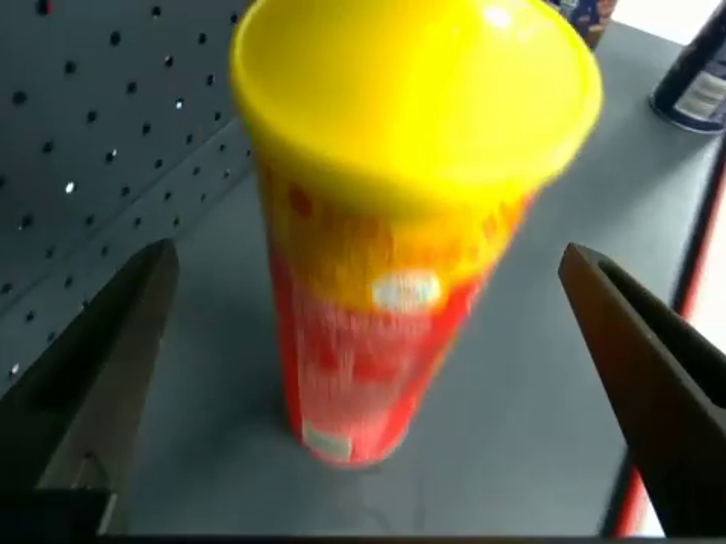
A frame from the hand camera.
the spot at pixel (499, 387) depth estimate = 11 inches
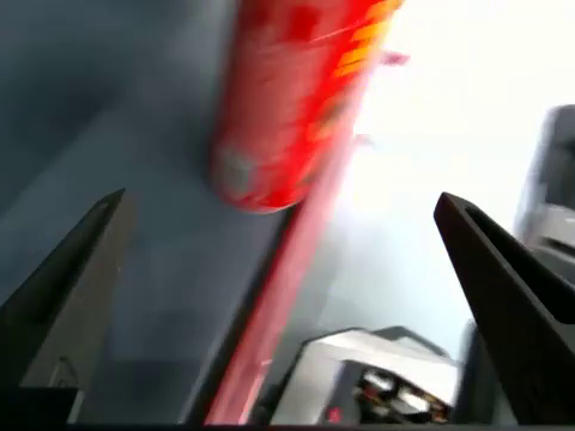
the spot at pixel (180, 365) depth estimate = 7 inches
